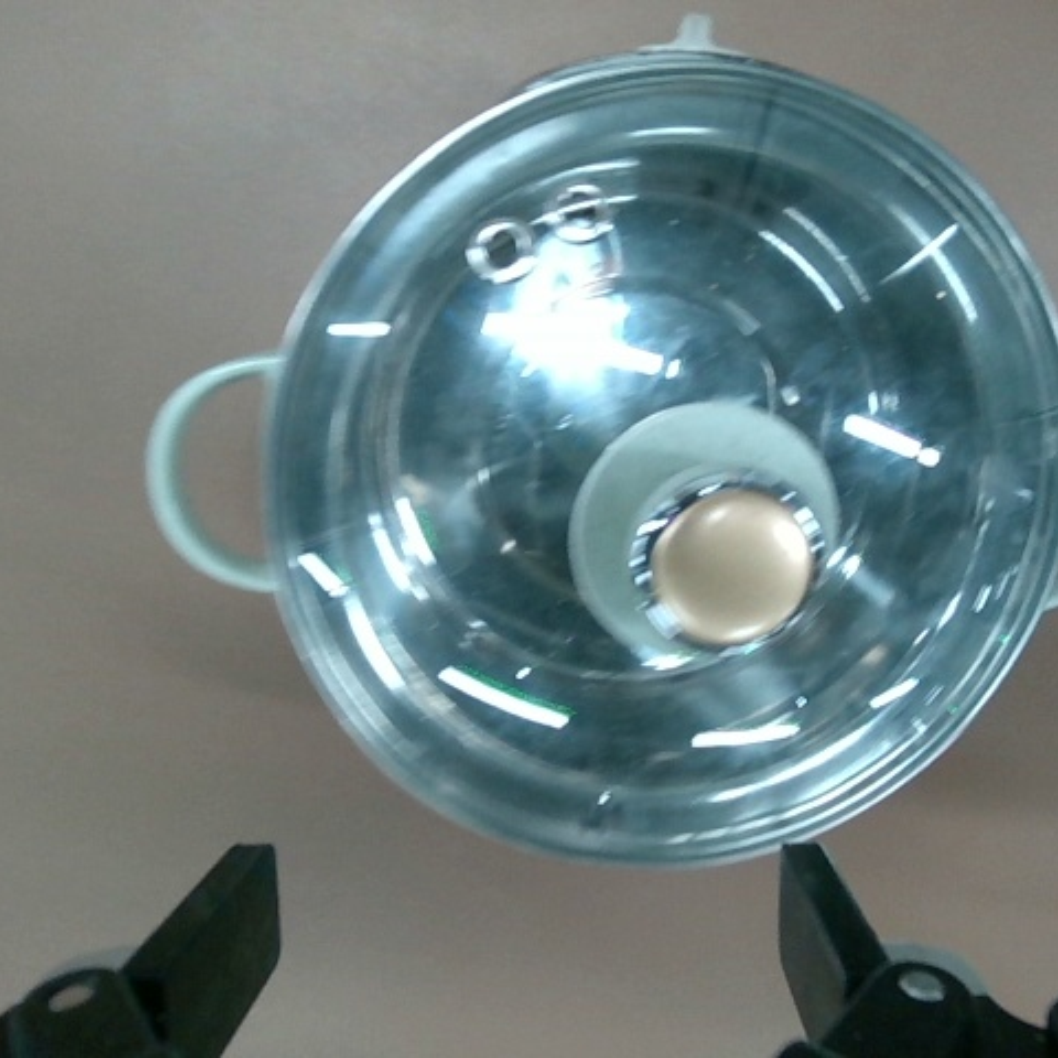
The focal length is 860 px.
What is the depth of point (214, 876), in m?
0.14
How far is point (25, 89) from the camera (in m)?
0.32
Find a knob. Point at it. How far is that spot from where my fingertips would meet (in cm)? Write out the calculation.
Where the fingertips would meet: at (530, 861), depth ≈ 16.4 cm
Knob: at (732, 567), depth ≈ 19.7 cm
Ahead = object depth − fingertip depth = 19.7 − 16.4 = 3.3 cm
Right of the fingertips ≈ 4.5 cm
Down from the fingertips ≈ -5.6 cm
Distance = √(ahead² + right² + down²) = √(3.3² + 4.5² + (-5.6)²) = 7.9 cm
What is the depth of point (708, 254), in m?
0.29
